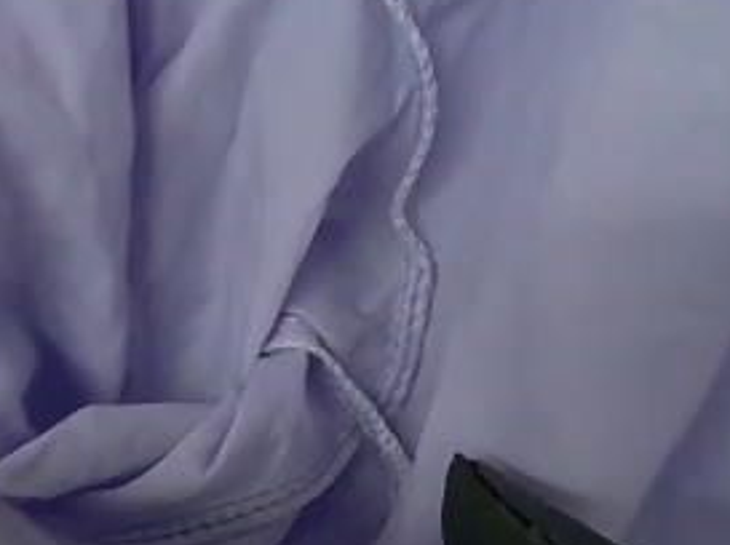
How far off is pixel (602, 204) from whoever took this picture?
(A) 10.4 inches
(B) 3.2 inches
(C) 5.8 inches
C
distance camera pixel (632, 308)
(A) 0.9 inches
(B) 5.8 inches
(C) 1.7 inches
(D) 3.1 inches
B
Can you measure pixel (664, 383) to pixel (36, 452)?
(A) 0.9 inches
(B) 7.5 inches
(C) 1.9 inches
(D) 3.7 inches
D
Compute the depth of pixel (637, 204) in camera coordinates.
(A) 5.8 inches
(B) 10.2 inches
A
How far from pixel (602, 204) is pixel (145, 450)?
(A) 1.7 inches
(B) 10.9 inches
(C) 3.1 inches
(D) 5.8 inches
C
